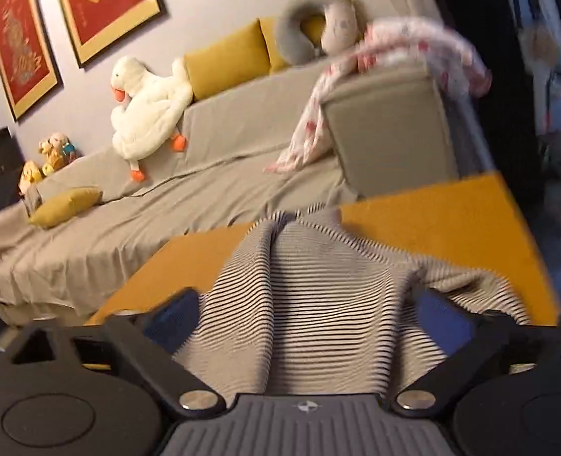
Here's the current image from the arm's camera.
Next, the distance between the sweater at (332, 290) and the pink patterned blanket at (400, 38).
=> About 67.1 cm apart.
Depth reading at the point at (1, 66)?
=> The depth is 193.7 cm.
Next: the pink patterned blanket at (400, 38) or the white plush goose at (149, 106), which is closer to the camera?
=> The pink patterned blanket, I think.
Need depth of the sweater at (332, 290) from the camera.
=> Depth: 28.4 cm.
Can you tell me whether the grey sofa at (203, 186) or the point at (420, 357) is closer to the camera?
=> The point at (420, 357) is in front.
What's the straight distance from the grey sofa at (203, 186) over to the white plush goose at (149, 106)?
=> Approximately 67.6 cm.
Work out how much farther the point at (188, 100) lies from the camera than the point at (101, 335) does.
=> 144.7 cm farther.
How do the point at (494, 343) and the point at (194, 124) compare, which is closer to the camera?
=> Closer: the point at (494, 343)
